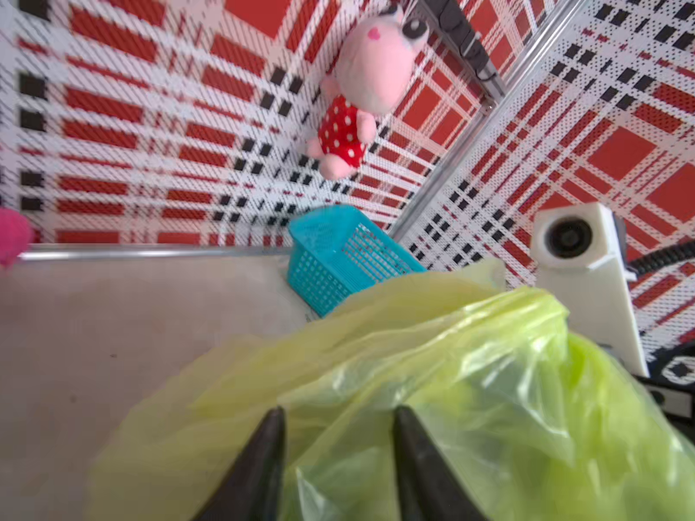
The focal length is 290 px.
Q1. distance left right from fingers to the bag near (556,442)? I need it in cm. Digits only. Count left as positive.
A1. -7.0

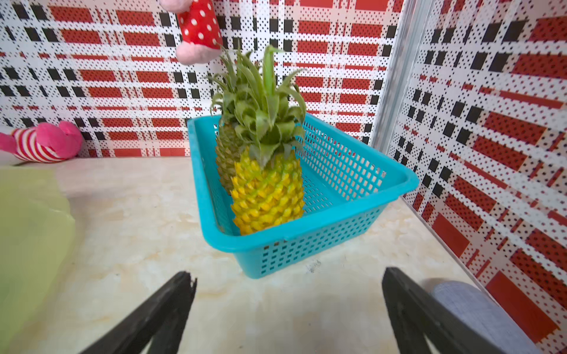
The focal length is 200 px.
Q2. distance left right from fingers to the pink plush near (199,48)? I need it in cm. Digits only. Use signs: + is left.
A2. 14.9

